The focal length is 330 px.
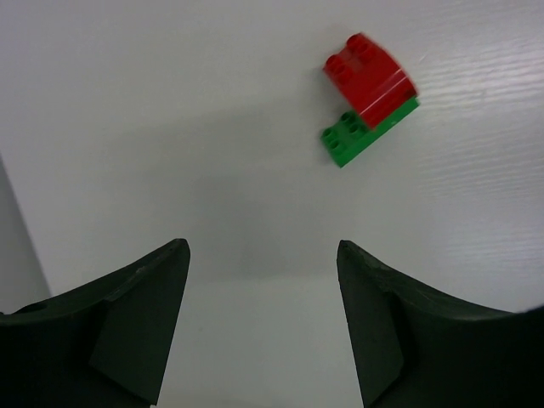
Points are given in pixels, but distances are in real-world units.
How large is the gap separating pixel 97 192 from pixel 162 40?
151mm

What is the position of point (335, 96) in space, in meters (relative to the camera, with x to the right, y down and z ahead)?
(0.044, -0.081, 0.239)

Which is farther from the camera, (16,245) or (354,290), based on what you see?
(16,245)

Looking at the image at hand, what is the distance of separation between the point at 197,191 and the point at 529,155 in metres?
0.247

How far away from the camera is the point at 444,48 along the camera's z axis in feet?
0.704

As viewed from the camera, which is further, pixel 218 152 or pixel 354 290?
pixel 218 152

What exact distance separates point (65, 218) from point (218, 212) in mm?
166

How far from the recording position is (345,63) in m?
0.192

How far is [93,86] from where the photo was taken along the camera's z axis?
0.283 metres

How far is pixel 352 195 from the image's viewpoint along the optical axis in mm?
255

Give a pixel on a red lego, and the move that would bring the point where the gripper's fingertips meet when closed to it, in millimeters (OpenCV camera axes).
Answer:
[367,75], offset (57, -90, 32)

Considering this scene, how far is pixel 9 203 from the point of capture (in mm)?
385

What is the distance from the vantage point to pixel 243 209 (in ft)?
0.919

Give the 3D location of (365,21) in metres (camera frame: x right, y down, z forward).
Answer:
(0.062, -0.126, 0.221)

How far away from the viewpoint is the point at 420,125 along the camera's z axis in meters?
0.230

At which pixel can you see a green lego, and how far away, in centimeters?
(364, 136), 21.3 centimeters

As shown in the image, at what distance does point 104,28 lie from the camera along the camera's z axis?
26.7 centimetres

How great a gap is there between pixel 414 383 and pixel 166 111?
0.864 feet

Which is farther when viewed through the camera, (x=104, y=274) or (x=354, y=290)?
(x=104, y=274)
